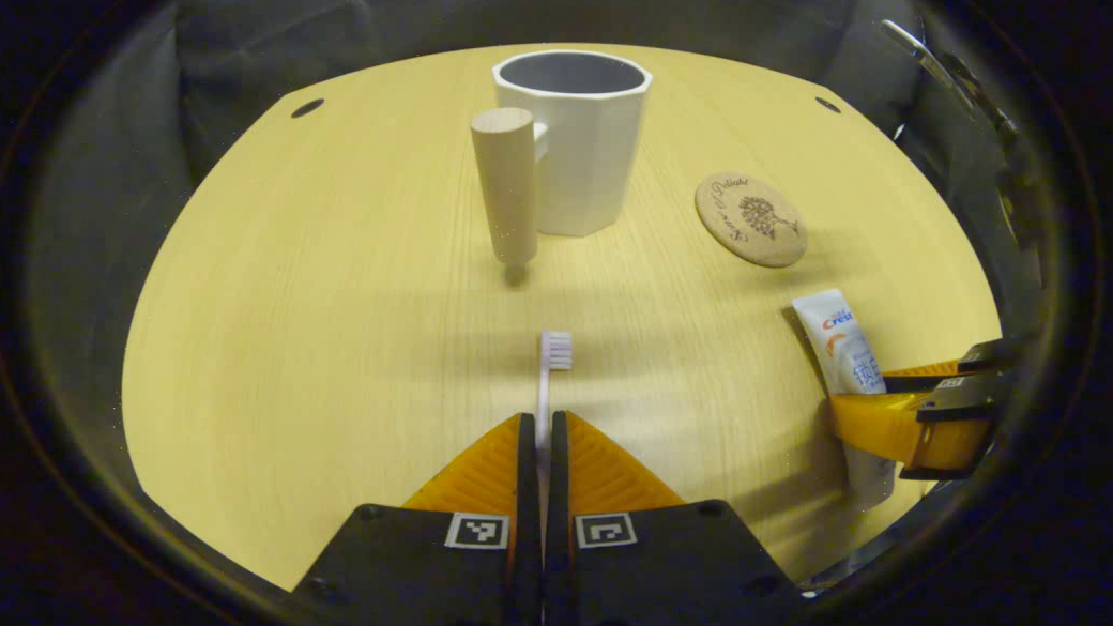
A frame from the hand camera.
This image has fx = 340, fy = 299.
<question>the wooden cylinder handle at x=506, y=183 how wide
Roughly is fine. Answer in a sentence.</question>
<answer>The estimated width of the wooden cylinder handle at x=506, y=183 is 0.02 m.</answer>
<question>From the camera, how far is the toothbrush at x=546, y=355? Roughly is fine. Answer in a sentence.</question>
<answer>Relative to the camera, the toothbrush at x=546, y=355 sits at a depth of 0.16 m.</answer>
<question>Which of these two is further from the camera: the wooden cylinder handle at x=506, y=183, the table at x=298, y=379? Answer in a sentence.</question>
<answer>For the wooden cylinder handle at x=506, y=183 versus the table at x=298, y=379, the deeper object is the table.</answer>
